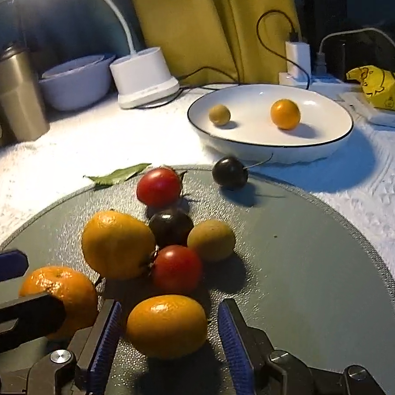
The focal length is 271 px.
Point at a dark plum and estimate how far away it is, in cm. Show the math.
Pixel: (230, 173)
Edge pixels: (217, 161), (243, 186)
Size in the image = sqrt((243 - 217)^2 + (186 - 161)^2) = 36 px
True size: about 2.7 cm
Distance = focal length * true size / size in the image = 271 * 2.7 / 36 = 20.3 cm
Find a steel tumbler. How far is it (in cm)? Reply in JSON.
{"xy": [15, 93], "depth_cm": 31.6}
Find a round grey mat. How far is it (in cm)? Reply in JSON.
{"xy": [326, 277], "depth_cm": 13.8}
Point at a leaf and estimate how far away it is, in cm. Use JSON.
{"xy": [116, 176], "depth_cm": 25.2}
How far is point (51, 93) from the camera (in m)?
0.38
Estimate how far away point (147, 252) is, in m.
0.15
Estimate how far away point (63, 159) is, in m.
0.31
